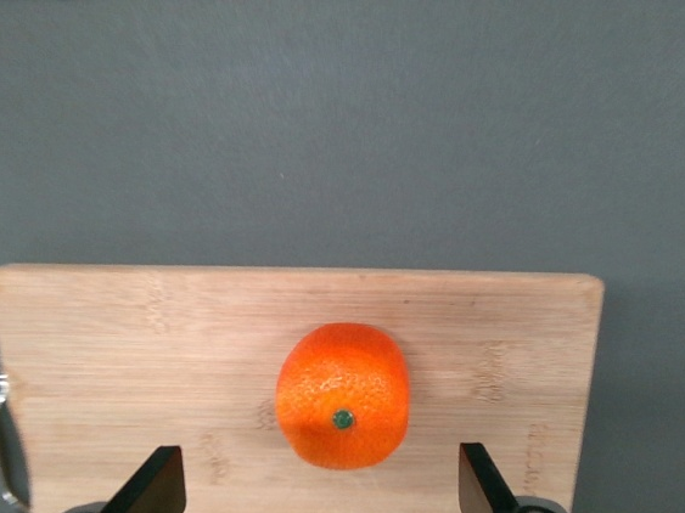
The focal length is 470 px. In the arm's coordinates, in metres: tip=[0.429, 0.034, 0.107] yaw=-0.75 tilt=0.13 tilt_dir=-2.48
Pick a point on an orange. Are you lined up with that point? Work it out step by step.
Orange: at (341, 396)
Going straight down, the gripper lands at: (331, 415)
Gap right in the picture ≈ 0.005 m
Gap up in the picture ≈ 0.008 m
Picture right, in the arm's axes = (cos(yaw), sin(yaw)) = (cos(-0.75), sin(-0.75)) = (0.732, -0.682)
Picture up, in the arm's axes = (-sin(yaw), cos(yaw)) = (0.682, 0.732)
Move = gap right × picture right + gap up × picture up = 0.005 × (0.732, -0.682) + 0.008 × (0.682, 0.732) = (0.009, 0.002) m
New position = tip + move = (0.429, 0.034) + (0.009, 0.002) = (0.438, 0.036) m
Length of the move = √(0.009² + 0.002²) = 0.009 m
Lined up (within 0.02 m)? 0.009 < 0.02, so yes
